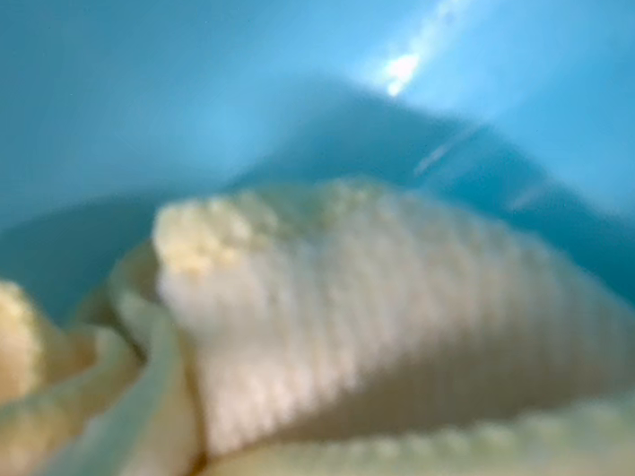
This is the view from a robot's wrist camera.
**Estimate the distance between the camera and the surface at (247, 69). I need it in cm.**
7.5 centimetres or so.

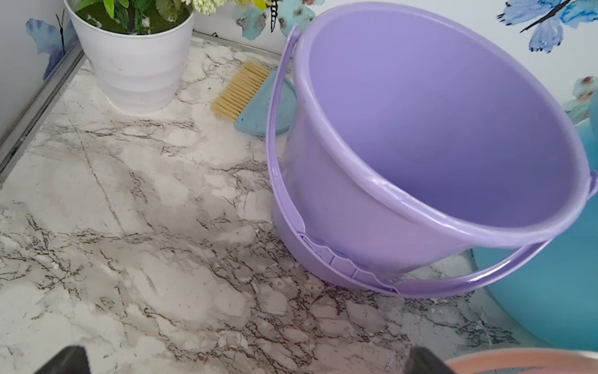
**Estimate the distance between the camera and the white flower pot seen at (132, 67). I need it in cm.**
29.9 centimetres or so.

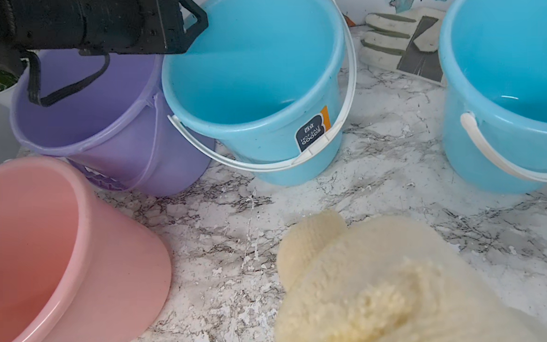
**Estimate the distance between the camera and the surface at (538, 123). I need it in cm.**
23.8 centimetres or so.

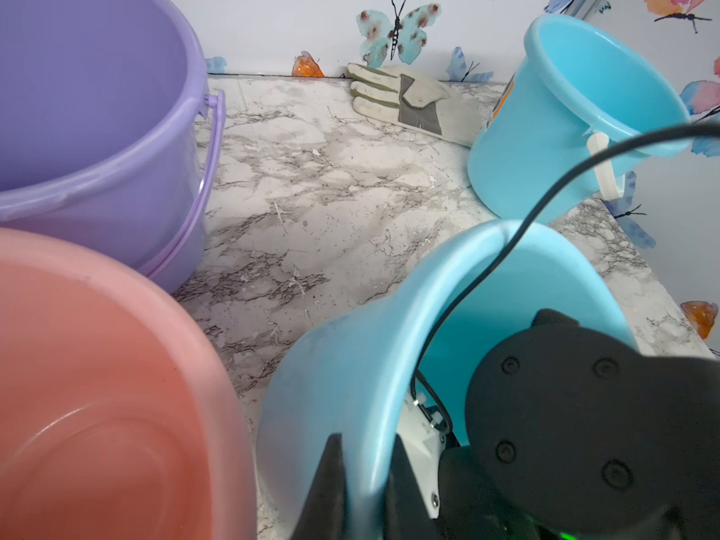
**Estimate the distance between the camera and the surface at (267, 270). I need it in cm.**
33.0 centimetres or so.

